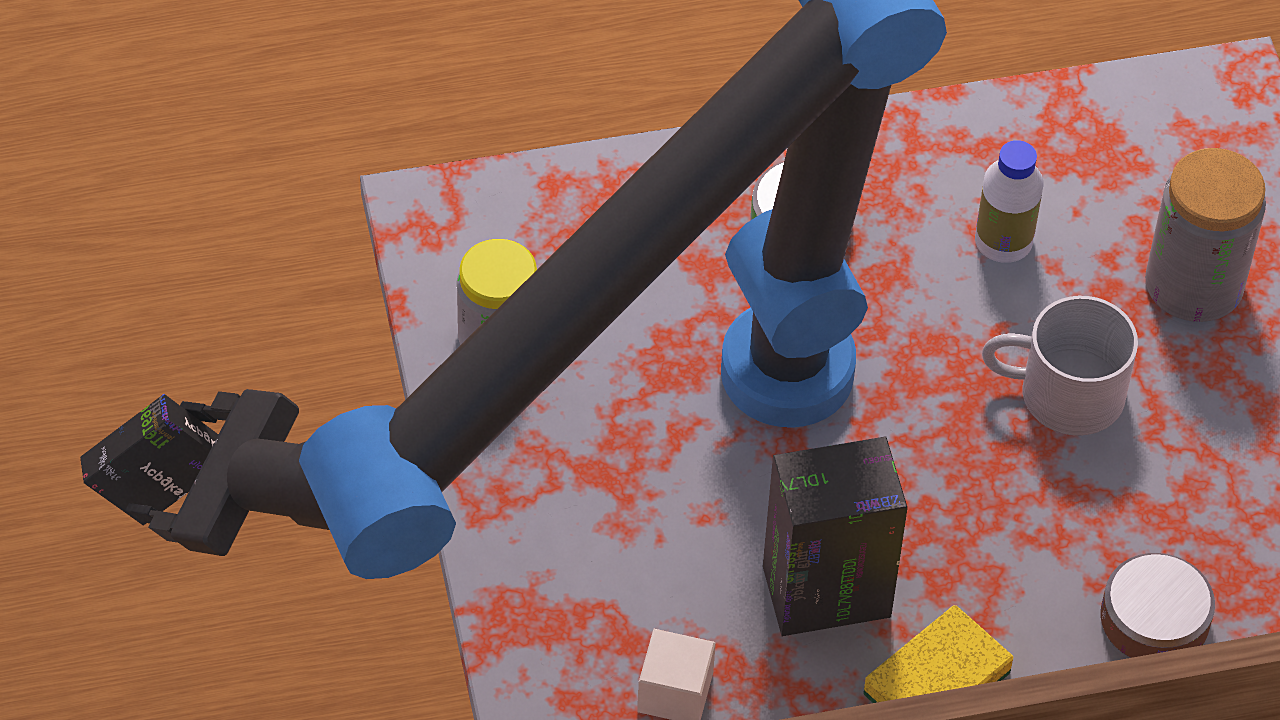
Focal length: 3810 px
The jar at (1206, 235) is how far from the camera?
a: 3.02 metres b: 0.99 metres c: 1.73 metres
a
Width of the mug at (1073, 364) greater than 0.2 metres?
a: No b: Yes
a
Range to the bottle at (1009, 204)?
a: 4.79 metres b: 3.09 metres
b
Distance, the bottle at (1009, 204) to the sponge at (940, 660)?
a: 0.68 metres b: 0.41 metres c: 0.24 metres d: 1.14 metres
b
